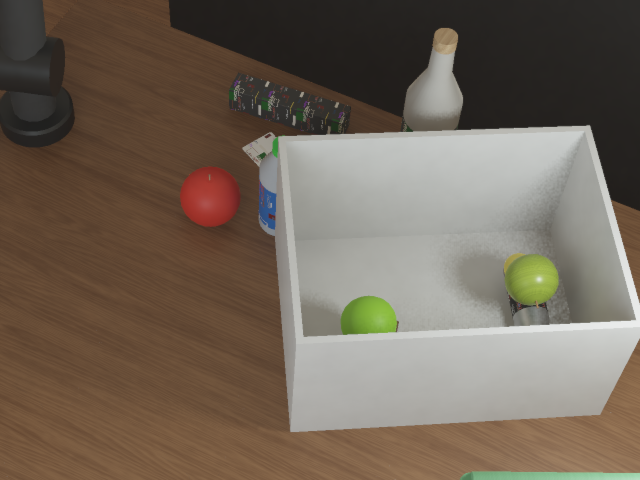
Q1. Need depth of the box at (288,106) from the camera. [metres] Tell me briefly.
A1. Depth: 1.79 m.

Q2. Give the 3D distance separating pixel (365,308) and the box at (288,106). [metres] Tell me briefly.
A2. Around 0.40 m.

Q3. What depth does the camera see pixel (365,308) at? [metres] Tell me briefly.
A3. About 1.52 m.

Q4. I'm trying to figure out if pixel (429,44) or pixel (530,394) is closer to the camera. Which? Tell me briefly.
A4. Pixel (530,394), by the look of it.

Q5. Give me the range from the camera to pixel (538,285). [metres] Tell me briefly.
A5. Approximately 1.53 m.

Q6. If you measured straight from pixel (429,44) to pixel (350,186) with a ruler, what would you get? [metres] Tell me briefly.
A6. Close to 0.57 m.

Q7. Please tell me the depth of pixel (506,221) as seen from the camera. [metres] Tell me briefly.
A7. 1.71 m from the camera.

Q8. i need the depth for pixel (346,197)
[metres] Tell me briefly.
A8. 1.63 m, roughly.

